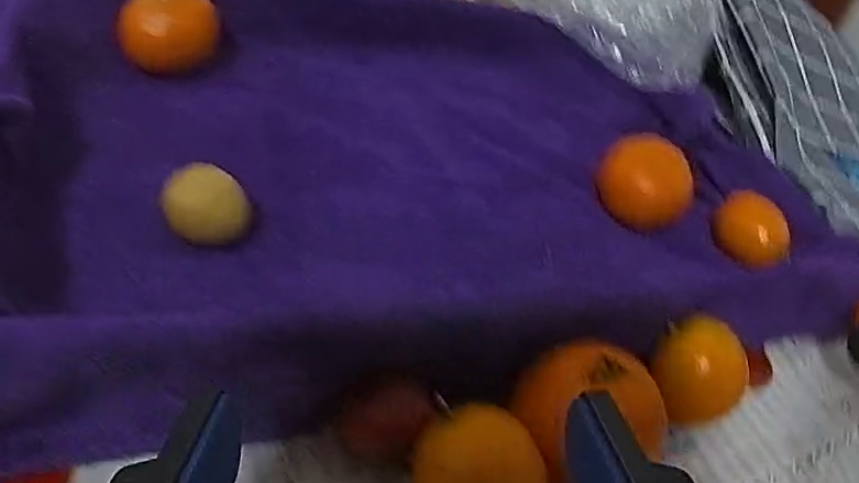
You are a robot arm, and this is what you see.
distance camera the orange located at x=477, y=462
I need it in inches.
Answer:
5.6
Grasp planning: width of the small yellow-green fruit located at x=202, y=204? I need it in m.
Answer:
0.024
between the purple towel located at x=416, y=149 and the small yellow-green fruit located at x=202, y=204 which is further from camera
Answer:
purple towel
